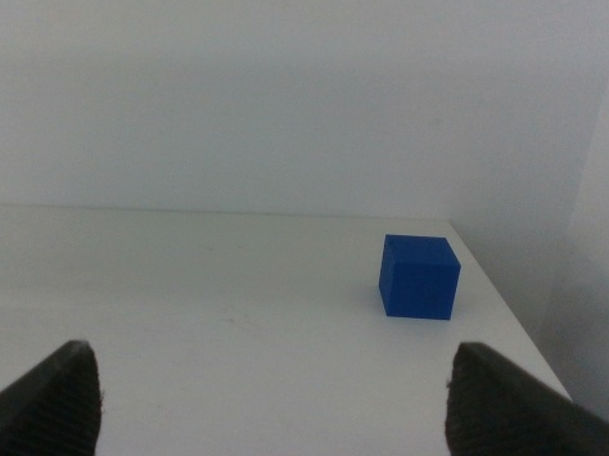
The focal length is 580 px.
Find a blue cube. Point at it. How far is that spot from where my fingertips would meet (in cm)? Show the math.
Where the fingertips would meet: at (273, 384), depth ≈ 11.9 cm
Blue cube: at (419, 262), depth ≈ 46.3 cm
Ahead = object depth - fingertip depth = 46.3 - 11.9 = 34.4 cm
Right of the fingertips ≈ 13.7 cm
Down from the fingertips ≈ -0.4 cm
Straight-line distance = √(ahead² + right² + down²) = √(34.4² + 13.7² + (-0.4)²) = 37.0 cm
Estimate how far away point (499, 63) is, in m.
0.624
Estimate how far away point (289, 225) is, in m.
0.653
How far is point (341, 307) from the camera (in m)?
0.496
